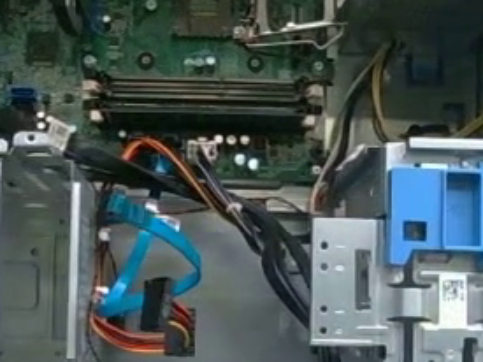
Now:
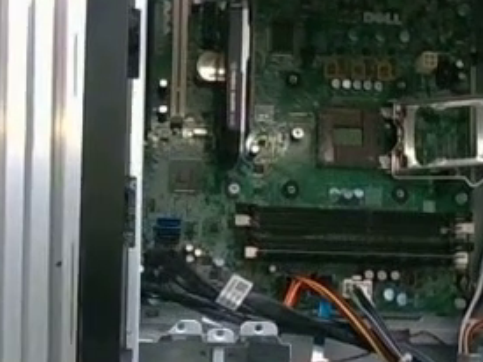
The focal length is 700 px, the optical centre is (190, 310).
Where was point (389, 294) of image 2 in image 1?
[239, 159]
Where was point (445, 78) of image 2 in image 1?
out of view
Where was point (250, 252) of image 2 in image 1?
[95, 114]
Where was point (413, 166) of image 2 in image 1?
[265, 33]
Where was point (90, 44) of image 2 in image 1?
out of view
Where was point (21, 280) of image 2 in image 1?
out of view
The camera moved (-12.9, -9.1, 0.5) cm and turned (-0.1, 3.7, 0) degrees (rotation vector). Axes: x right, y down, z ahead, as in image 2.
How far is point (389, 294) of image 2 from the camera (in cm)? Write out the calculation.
In image 1: (239, 159)
Lens distortion: small
Corrected for the turn = (239, 159) rotated by (0.1, -3.7, 0) degrees = (194, 158)
Shift in x = 194 − 389 = -195 px
Pixels from centre = 194 − 190 = 4 px
Depth = (focal length × move right − pixels from centre × move ahead) ÷ shift = (700 × (-12.9) − 4 × 0.5) ÷ (-195) = (-9030 − 2) ÷ (-195) = -9032 ÷ (-195) = 46.3 cm
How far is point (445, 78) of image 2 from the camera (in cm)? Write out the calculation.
In image 1: out of view, so can't triangulate
Depth by eye ≈ 47.3 cm
